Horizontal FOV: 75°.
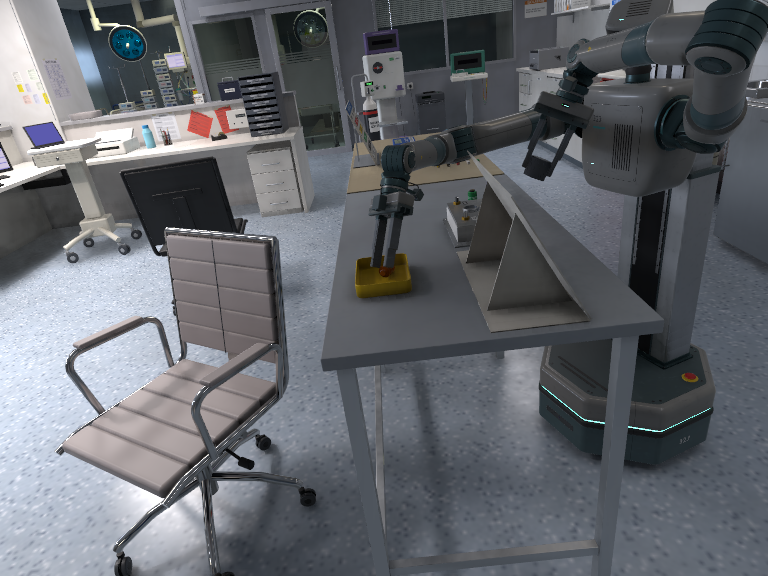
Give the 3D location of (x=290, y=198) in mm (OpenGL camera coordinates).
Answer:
(-911, 872, -4857)

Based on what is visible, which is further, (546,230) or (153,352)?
(153,352)

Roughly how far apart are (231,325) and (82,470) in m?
1.01

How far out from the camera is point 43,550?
166.3cm

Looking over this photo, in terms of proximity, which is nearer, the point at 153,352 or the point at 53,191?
the point at 153,352

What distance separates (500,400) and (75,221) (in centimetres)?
532.6

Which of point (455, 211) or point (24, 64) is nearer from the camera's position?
point (455, 211)

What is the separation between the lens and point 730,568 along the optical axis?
134.2 centimetres

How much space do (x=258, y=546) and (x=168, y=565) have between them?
0.919 feet

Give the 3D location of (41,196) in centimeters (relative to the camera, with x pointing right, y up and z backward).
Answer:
(-369.2, 98.6, -537.4)

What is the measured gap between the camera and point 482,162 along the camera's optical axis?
88.27 inches

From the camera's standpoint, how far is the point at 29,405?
96.42 inches

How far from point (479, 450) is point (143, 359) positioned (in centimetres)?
189.6

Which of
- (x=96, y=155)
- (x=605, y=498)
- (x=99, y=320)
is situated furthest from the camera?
(x=96, y=155)

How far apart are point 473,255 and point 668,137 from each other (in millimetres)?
580

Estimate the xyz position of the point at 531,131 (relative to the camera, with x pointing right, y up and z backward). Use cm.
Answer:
(45.6, 48.4, -154.1)

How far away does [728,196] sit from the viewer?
299.8cm

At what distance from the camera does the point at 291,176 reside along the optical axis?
4765 millimetres

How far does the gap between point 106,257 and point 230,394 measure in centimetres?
352.0

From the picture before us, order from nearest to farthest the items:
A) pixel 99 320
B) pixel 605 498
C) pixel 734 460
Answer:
pixel 605 498, pixel 734 460, pixel 99 320

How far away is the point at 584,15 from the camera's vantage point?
19.847ft

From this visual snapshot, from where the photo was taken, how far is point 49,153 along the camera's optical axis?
399.9 centimetres

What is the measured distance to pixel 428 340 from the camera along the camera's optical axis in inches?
37.83
